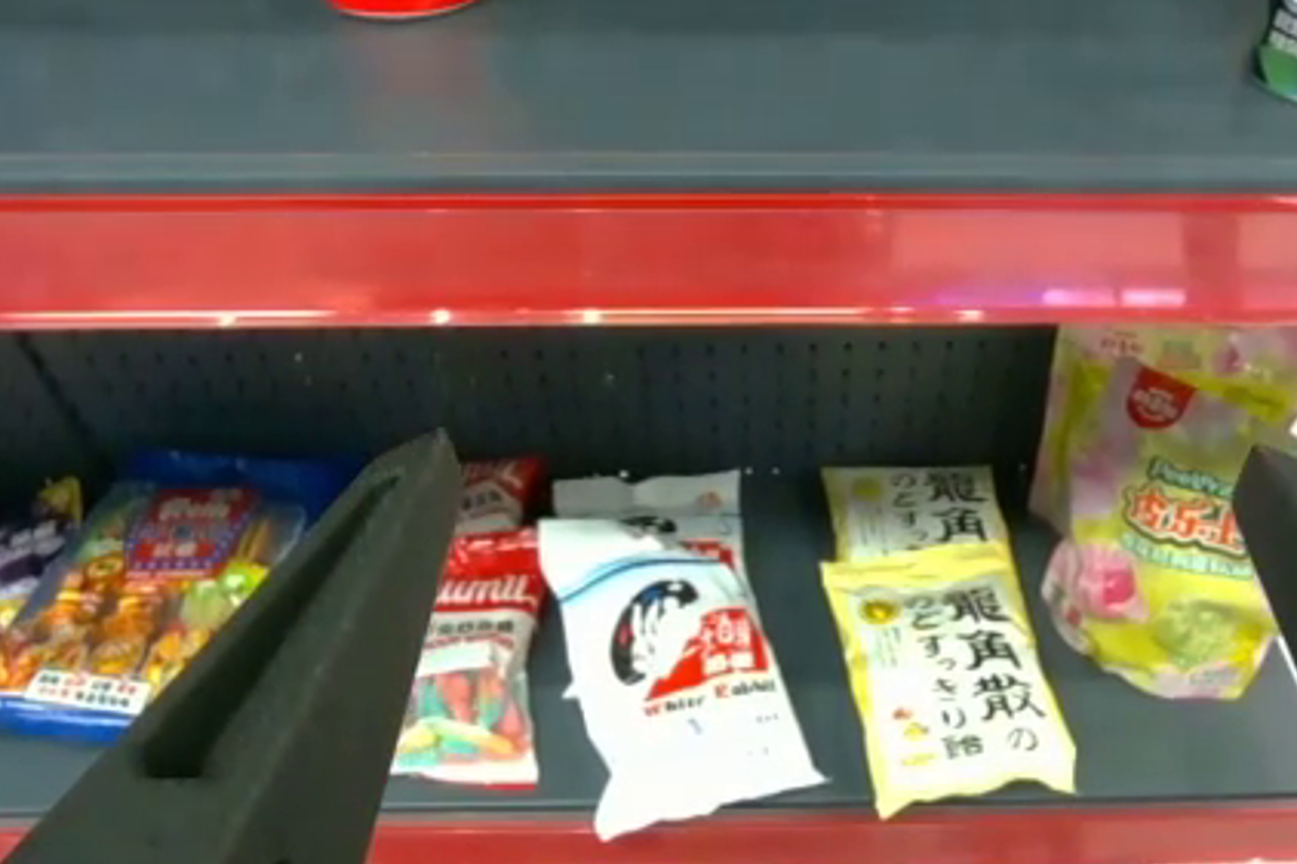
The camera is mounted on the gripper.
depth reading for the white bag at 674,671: 0.58 m.
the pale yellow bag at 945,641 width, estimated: 0.11 m.
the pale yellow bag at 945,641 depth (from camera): 0.63 m.
